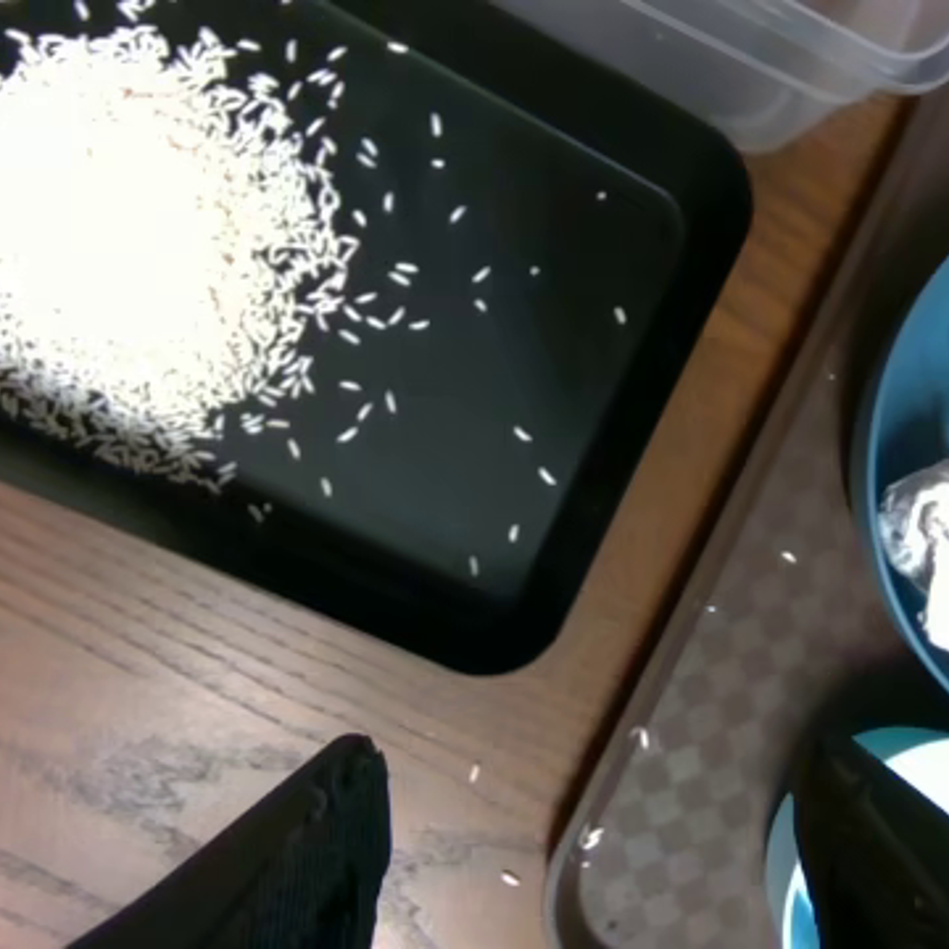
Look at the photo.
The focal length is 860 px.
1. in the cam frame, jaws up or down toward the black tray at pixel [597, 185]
Up
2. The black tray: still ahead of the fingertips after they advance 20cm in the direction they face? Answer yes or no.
Yes
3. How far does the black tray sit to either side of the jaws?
0.5cm right
